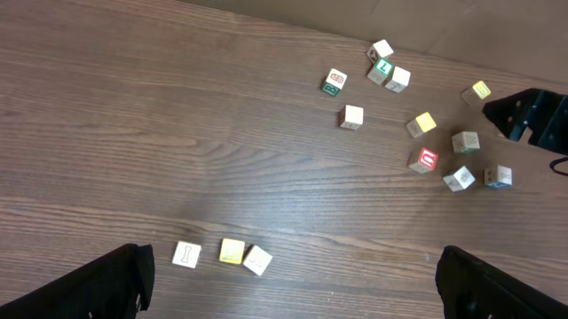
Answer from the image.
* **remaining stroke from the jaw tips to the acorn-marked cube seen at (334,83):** 42.3cm
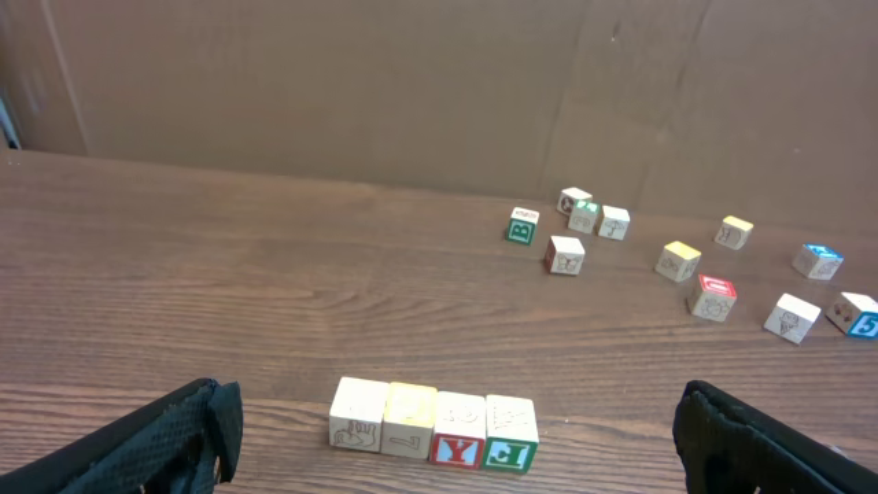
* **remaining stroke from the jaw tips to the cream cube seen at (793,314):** 26.5cm
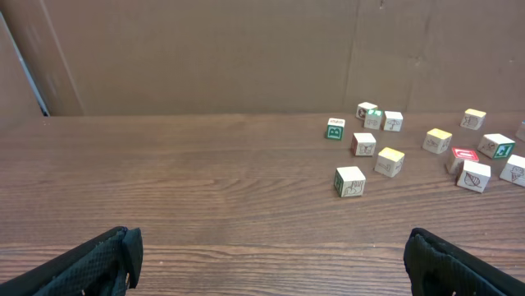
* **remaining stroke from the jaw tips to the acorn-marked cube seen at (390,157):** 27.7cm
